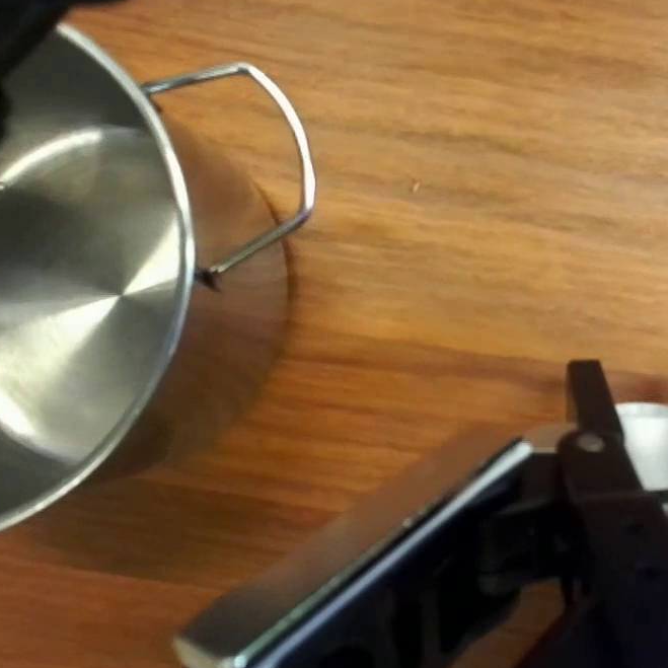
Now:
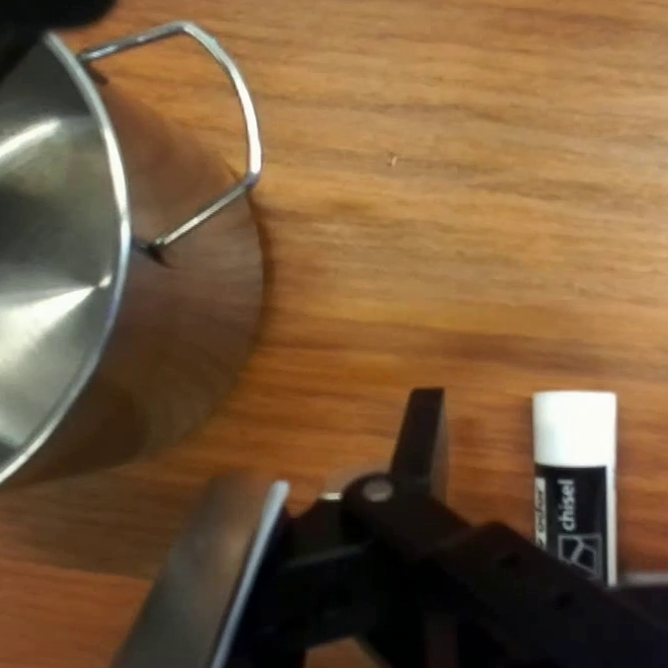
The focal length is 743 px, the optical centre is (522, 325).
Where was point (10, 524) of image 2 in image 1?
[25, 524]
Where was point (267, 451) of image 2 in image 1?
[285, 461]
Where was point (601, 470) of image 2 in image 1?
moved
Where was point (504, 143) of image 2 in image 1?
[522, 175]
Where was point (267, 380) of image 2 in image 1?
[287, 392]
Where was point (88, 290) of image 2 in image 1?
[114, 299]
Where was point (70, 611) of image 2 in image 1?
[83, 610]
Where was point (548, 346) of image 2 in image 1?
[557, 368]
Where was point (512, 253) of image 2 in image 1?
[526, 280]
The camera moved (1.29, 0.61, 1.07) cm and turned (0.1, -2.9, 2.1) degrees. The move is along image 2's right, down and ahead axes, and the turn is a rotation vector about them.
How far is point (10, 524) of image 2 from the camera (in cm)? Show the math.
In image 1: (25, 524)
Lens distortion: small
Without the rotation = (25, 524) rotated by (-0.1, 2.9, -2.1) degrees = (85, 536)
Disparity in x = 85 - 10 = 75 px
Pixels from centre = 85 - 522 = -437 px
Depth = (focal length · move right - pixels from centre · move ahead) / disparity = (743 · 1.29 - (-437) · 1.07) / 75 = (958.47 - (-467.59)) / 75 = 1426.06 / 75 = 19.0 cm
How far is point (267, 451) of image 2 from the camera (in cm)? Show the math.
In image 1: (285, 461)
Lens distortion: small
Without the rotation = (285, 461) rotated by (-0.1, 2.9, -2.1) degrees = (331, 468)
Disparity in x = 331 - 267 = 64 px
Pixels from centre = 331 - 522 = -191 px
Depth = (focal length · move right - pixels from centre · move ahead) / disparity = (743 · 1.29 - (-191) · 1.07) / 64 = (958.47 - (-204.37)) / 64 = 1162.84 / 64 = 18.2 cm
